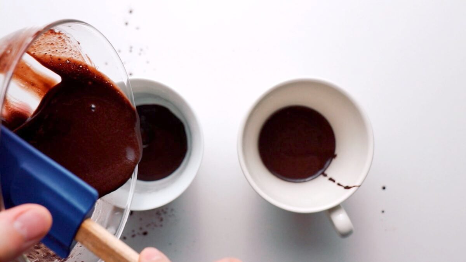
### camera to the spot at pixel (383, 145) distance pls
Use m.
0.451

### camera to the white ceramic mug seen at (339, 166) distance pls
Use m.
0.431

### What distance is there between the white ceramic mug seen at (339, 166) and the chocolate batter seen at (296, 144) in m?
0.035

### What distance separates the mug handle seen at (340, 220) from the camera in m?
0.398

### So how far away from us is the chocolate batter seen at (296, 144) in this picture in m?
0.446

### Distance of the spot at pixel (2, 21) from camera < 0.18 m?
Nope.

